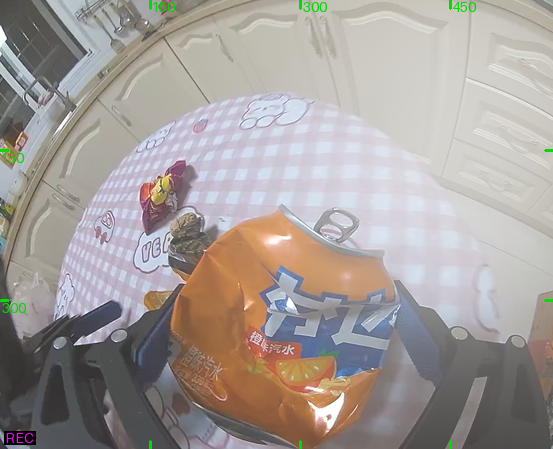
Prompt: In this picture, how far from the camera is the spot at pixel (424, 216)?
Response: Estimated at 13.7 centimeters.

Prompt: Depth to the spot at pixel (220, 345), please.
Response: Somewhere near 8.9 centimeters.

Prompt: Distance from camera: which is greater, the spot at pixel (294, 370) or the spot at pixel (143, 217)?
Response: The spot at pixel (143, 217) is farther.

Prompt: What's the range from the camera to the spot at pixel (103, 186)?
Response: 34.1 centimeters.

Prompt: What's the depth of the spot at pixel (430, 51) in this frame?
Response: The spot at pixel (430, 51) sits about 37.5 centimeters away.

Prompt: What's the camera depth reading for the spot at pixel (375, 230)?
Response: Estimated at 14.7 centimeters.

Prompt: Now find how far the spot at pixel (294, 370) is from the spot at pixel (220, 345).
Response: Roughly 3.2 centimeters in a straight line.

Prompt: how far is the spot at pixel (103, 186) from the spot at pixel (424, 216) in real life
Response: It comes to 45.6 centimeters.

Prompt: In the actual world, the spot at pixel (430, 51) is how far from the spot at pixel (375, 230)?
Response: approx 56.2 centimeters

